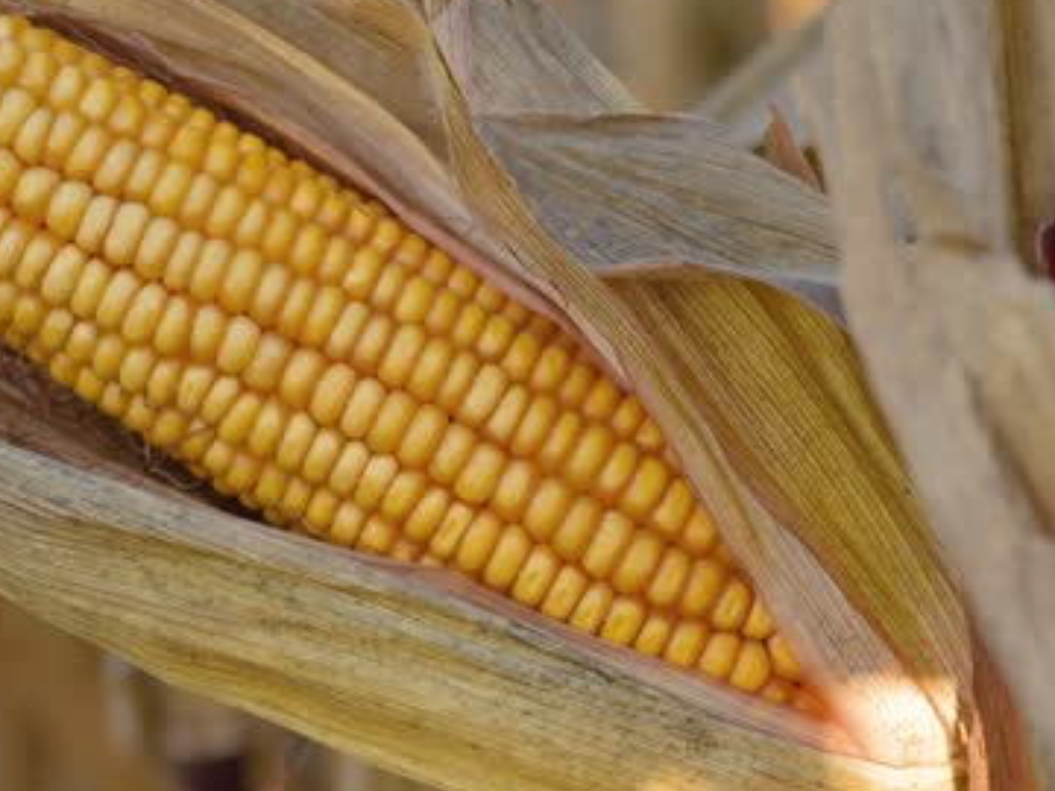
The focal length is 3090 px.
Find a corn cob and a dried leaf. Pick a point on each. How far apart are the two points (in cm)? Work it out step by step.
Corn cob: pixel (262, 317), depth ≈ 44.0 cm
Dried leaf: pixel (666, 200), depth ≈ 43.4 cm
Offset across the image ≈ 6.0 cm
Depth offset = 44.0 − 43.4 = 0.6 cm
Distance = √(offset across the image² + depth offset²) = √(6.0² + 0.6²) = 6.0 cm
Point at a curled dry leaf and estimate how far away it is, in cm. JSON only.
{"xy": [279, 607], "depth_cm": 43.2}
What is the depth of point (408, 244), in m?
0.448
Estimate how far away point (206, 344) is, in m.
0.440
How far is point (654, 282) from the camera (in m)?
0.431
